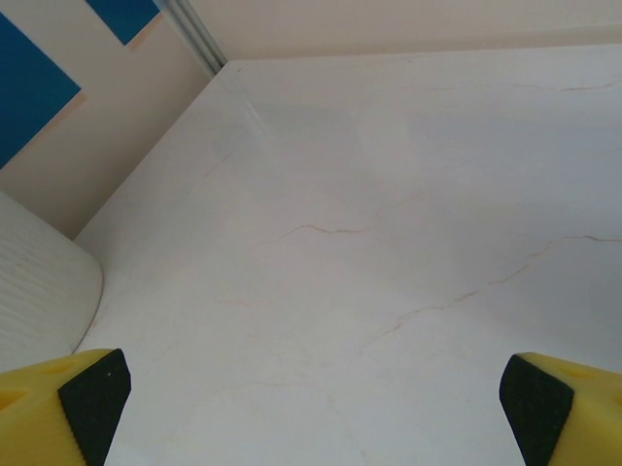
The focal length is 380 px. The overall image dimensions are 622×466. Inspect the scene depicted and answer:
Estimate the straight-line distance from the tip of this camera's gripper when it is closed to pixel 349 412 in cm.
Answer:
22.4

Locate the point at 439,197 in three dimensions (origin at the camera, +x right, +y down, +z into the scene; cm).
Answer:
(12.4, -3.4, 36.3)

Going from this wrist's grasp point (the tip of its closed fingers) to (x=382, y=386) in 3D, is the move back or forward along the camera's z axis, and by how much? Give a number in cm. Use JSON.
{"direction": "forward", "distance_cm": 19.6}

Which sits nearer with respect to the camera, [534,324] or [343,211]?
[534,324]

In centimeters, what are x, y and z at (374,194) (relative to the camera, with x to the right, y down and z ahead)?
(6.9, -4.0, 39.9)

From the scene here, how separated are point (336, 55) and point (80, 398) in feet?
2.009

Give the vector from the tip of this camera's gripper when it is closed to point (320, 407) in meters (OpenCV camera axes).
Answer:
(0.008, 0.105, 0.207)

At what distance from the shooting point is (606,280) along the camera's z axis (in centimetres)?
26.5

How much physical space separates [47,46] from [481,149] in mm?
641

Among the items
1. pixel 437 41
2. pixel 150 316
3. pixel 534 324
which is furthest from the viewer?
pixel 437 41

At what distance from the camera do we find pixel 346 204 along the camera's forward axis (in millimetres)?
408

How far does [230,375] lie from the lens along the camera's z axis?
0.352 metres

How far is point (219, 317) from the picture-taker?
396mm

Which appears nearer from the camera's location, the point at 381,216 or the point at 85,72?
the point at 381,216

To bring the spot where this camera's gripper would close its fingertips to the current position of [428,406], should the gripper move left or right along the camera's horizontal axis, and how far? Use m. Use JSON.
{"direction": "right", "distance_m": 0.083}

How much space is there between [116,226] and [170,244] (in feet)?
0.472

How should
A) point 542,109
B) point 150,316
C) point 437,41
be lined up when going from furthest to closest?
point 437,41, point 150,316, point 542,109

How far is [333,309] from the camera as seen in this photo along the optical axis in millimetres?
345

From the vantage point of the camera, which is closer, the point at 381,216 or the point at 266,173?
the point at 381,216

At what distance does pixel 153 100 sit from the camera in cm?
71.8

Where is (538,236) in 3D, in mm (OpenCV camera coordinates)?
(183, 3, 302)

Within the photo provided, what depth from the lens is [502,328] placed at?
0.908 feet

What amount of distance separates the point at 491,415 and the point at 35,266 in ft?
1.572

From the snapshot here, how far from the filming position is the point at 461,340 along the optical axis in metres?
0.285

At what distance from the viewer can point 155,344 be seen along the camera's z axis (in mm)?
414

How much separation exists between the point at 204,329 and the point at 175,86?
0.543m

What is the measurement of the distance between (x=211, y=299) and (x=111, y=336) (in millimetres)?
143
